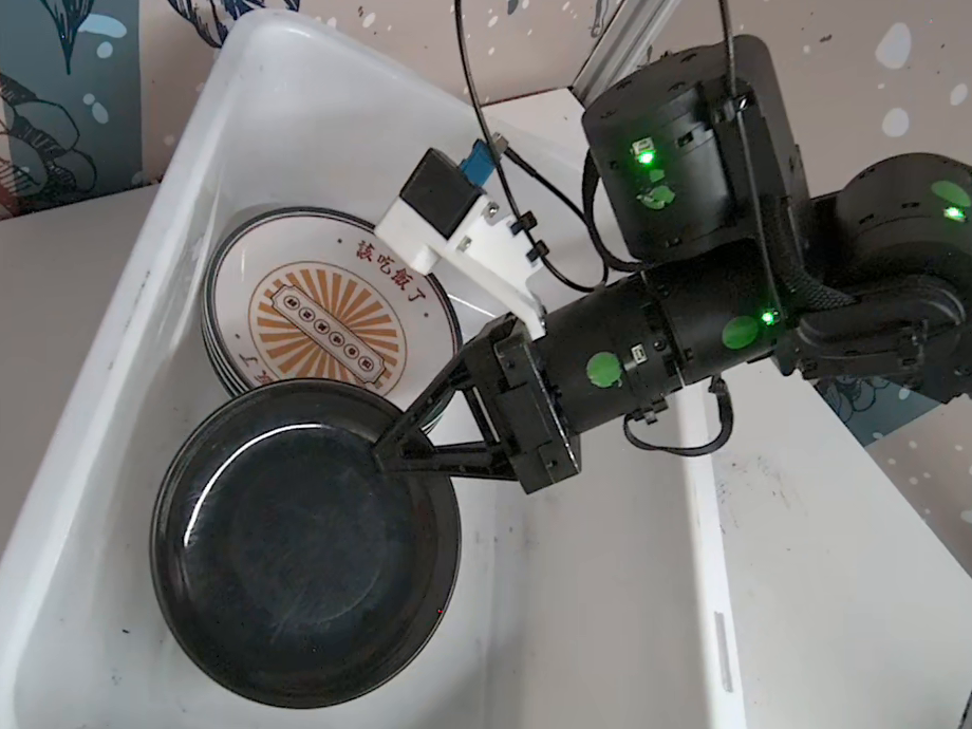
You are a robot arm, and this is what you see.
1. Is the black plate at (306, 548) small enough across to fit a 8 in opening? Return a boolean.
true
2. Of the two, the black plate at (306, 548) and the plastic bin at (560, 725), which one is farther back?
the plastic bin
